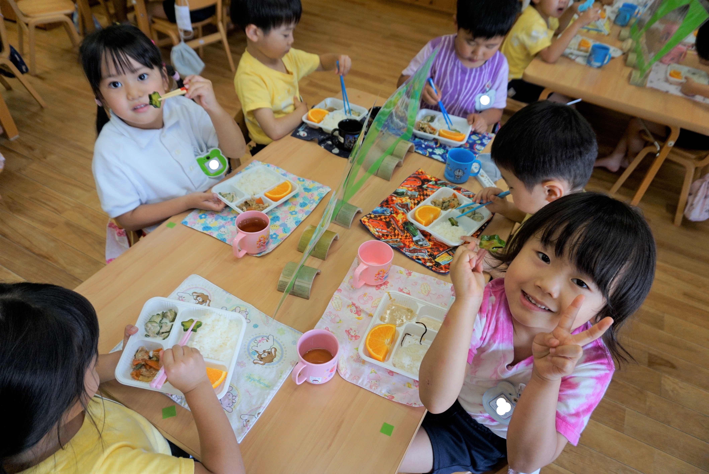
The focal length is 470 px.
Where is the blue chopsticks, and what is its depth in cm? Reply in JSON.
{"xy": [480, 205], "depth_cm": 107.5}
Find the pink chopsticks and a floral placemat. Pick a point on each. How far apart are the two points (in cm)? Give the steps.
Pink chopsticks: at (162, 372), depth: about 74.6 cm
Floral placemat: at (252, 358), depth: about 82.5 cm
Offset in the image plane: about 12.5 cm
Depth offset = 82.5 - 74.6 = 7.9 cm
Straight-line distance = sqrt(offset in the image plane^2 + depth offset^2) = sqrt(12.5^2 + 7.9^2) = 14.8 cm
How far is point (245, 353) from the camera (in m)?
0.832
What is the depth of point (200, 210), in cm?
107.9
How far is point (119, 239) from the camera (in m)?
1.271
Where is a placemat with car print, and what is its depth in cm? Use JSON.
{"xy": [408, 233], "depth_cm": 106.3}
